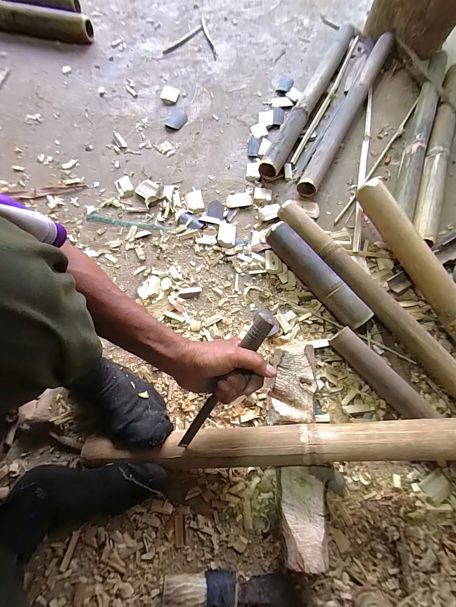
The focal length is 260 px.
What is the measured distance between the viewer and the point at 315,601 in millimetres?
416

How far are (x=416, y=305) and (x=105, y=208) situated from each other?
2.409 feet

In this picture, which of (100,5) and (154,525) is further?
(100,5)

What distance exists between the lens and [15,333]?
129mm

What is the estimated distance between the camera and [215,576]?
39.8 centimetres

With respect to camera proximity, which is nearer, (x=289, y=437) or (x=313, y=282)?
(x=289, y=437)

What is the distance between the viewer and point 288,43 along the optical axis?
82.8 centimetres

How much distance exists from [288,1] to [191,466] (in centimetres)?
140.2

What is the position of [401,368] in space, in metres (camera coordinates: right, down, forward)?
(0.341, 0.128, 0.518)

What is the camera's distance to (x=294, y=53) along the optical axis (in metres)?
0.819

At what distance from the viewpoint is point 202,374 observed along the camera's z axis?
0.343m

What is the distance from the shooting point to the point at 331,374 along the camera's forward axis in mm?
516

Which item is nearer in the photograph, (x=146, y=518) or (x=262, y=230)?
(x=146, y=518)

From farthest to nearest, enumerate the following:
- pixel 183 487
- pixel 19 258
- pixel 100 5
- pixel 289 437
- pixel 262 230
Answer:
pixel 100 5
pixel 262 230
pixel 183 487
pixel 289 437
pixel 19 258

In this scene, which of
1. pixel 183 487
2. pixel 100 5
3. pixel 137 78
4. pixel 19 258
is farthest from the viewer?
pixel 100 5

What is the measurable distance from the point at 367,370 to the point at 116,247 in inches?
22.68

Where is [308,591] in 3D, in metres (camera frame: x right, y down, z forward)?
(0.127, 0.457, 0.416)

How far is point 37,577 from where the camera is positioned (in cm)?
41.1

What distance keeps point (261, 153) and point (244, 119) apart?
0.134 metres

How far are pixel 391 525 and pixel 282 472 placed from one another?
215 mm

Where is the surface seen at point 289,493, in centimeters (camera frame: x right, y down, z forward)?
(9.6, 29.9, 41.4)

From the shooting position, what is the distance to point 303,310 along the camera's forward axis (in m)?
0.554

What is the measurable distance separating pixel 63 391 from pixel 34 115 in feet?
2.446
